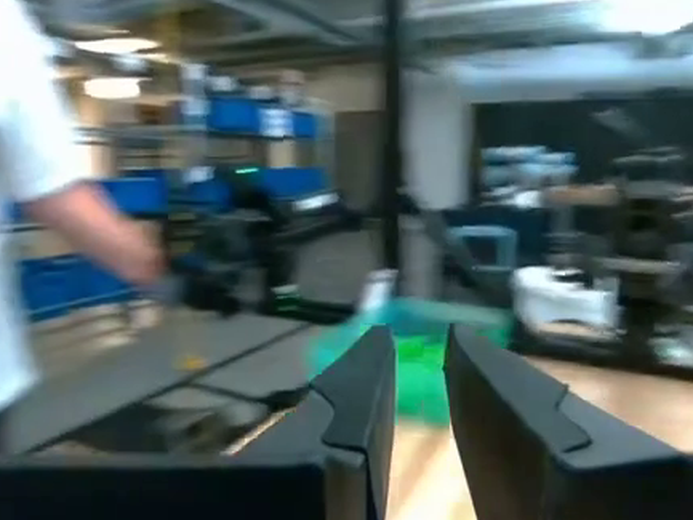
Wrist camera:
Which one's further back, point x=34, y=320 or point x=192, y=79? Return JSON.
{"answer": "point x=192, y=79"}

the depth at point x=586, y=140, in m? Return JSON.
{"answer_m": 4.32}

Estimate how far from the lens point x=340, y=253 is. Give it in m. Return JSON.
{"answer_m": 1.23}

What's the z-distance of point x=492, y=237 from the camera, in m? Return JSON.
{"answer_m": 2.71}

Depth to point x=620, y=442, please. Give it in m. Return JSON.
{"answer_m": 0.06}

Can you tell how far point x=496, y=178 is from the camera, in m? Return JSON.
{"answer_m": 2.77}

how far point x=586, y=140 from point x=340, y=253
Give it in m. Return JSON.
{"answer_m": 3.87}

